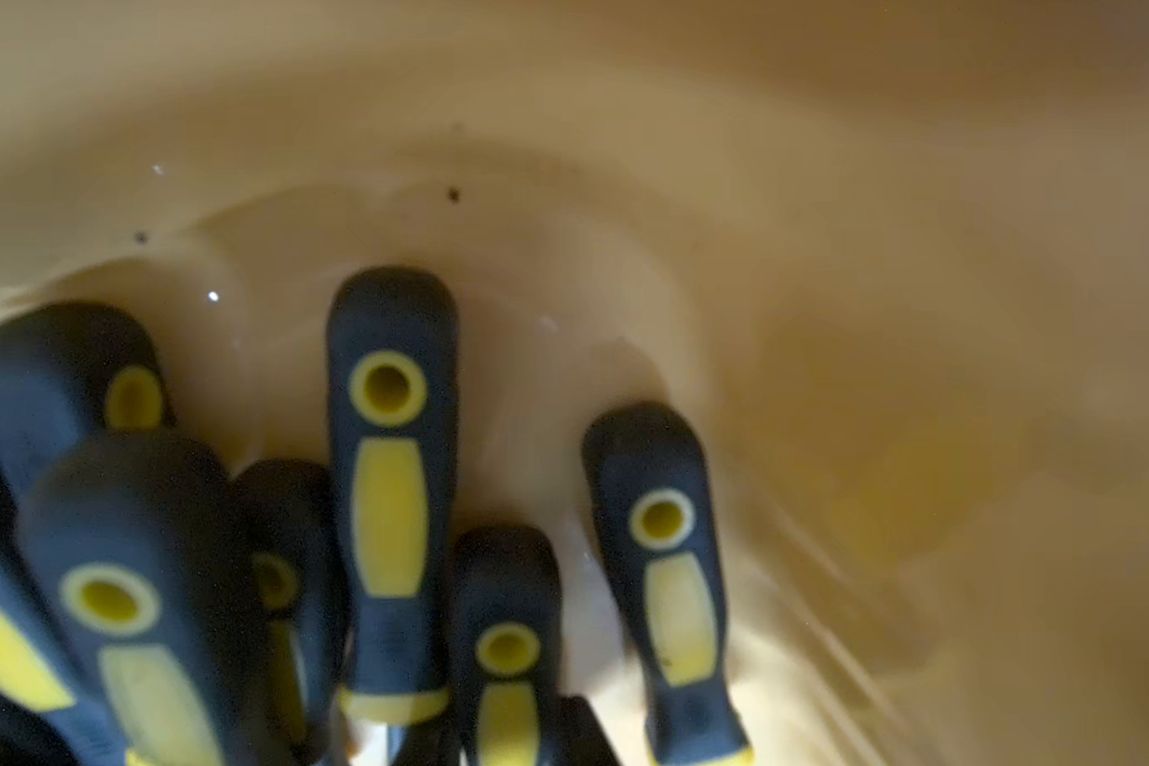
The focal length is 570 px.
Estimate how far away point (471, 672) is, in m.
0.08
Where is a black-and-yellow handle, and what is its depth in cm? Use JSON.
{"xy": [644, 450], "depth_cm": 7.1}
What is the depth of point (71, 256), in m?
0.07
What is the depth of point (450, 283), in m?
0.07
